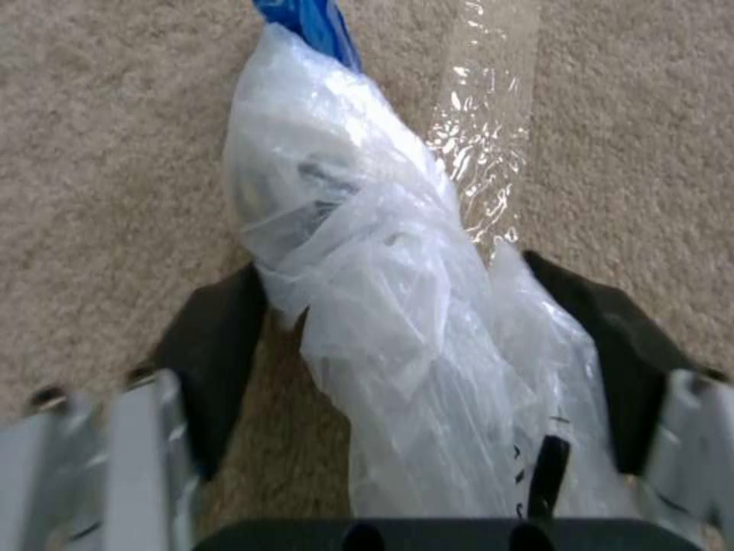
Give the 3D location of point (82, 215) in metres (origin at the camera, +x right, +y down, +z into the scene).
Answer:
(-0.102, -0.016, 0.132)

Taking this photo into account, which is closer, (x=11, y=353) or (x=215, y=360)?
(x=215, y=360)

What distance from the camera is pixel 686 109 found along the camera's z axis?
170 millimetres

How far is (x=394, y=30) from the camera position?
7.03 inches

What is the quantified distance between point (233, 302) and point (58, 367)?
0.210 ft

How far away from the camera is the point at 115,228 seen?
0.13 metres

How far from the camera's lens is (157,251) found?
12.9cm

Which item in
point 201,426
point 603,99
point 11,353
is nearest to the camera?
point 201,426

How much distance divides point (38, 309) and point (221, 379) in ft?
0.27

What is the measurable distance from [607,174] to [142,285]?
0.592 feet

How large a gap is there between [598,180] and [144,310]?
0.573 feet

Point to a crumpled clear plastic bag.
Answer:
(368, 252)

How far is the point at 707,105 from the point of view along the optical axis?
171mm

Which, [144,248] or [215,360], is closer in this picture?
[215,360]

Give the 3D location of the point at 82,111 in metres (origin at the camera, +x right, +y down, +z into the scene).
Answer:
(-0.116, -0.049, 0.149)

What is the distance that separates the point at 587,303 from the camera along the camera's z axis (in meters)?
0.10

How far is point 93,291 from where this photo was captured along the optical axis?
0.12 metres

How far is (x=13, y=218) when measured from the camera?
130mm
